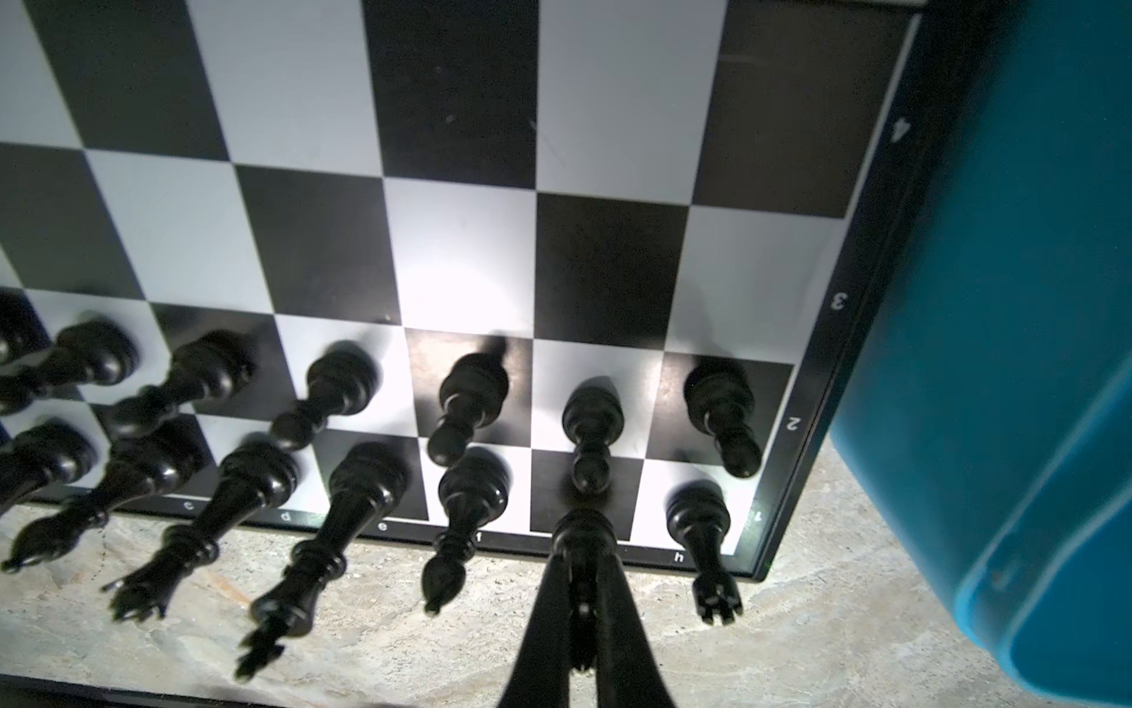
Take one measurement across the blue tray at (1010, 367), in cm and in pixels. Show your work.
Actual size: about 10.1 cm
Edges: (981, 75), (981, 646)
Size in pixels = 646 - 75 = 571 px
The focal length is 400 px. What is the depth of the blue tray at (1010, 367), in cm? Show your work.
Distance from the camera = focal length * actual size / size in pixels = 400 * 10.1 / 571 = 7.1 cm
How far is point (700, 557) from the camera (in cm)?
10.2
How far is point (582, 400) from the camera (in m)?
0.098
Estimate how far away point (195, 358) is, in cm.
9.6
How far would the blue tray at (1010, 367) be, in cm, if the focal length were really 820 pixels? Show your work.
Distance from the camera = focal length * actual size / size in pixels = 820 * 10.1 / 571 = 14.5 cm
